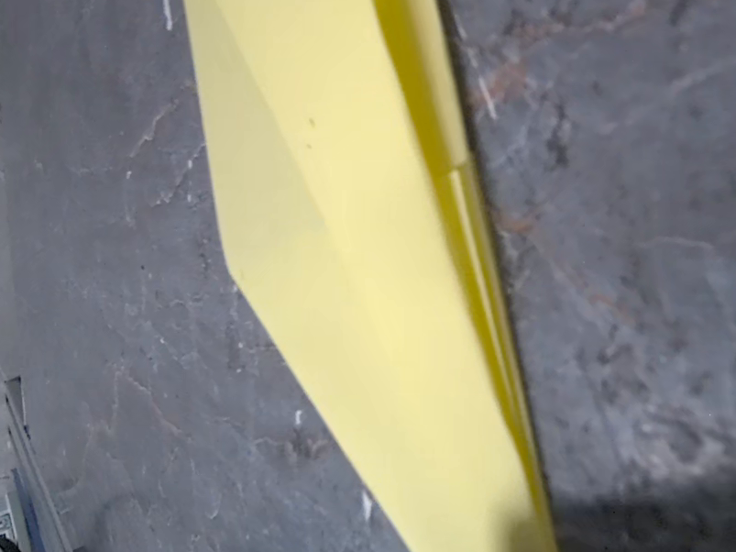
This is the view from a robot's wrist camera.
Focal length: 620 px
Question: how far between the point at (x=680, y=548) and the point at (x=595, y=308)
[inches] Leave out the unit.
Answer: 1.2

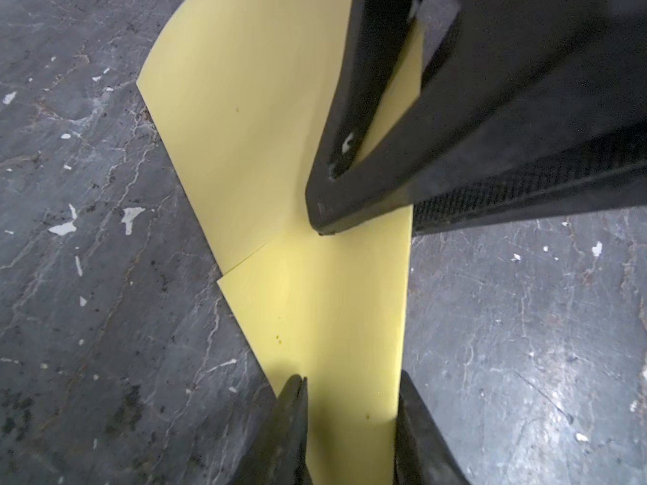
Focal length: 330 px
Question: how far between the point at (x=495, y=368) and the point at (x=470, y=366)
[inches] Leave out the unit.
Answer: 0.3

